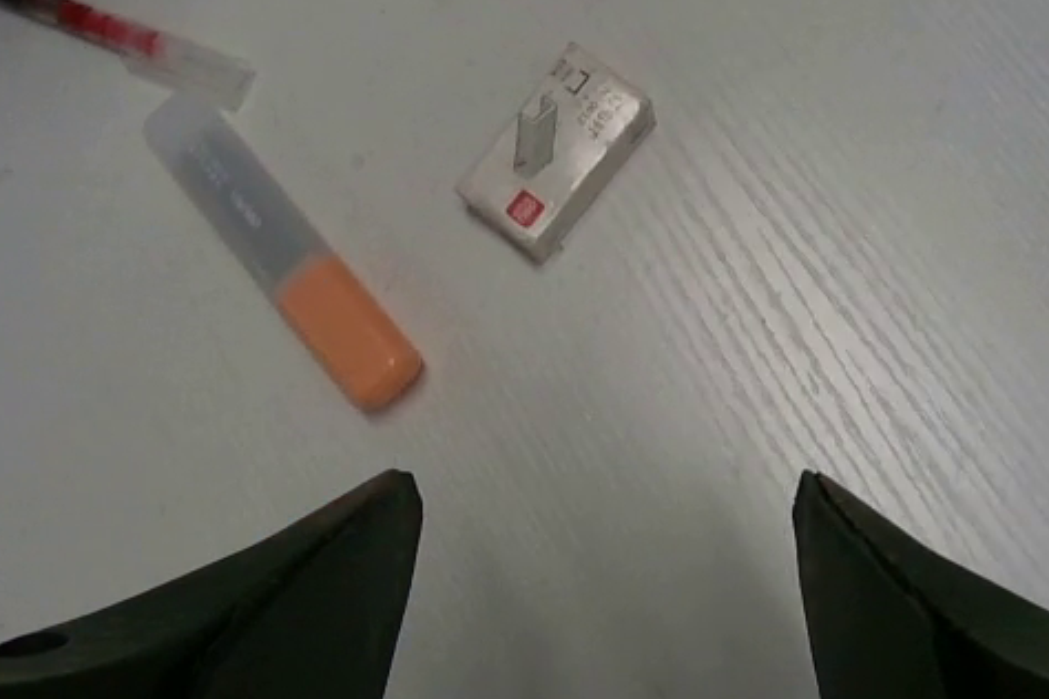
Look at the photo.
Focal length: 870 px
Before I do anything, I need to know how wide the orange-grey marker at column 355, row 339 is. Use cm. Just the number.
2.2

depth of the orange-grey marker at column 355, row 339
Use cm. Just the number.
24.1

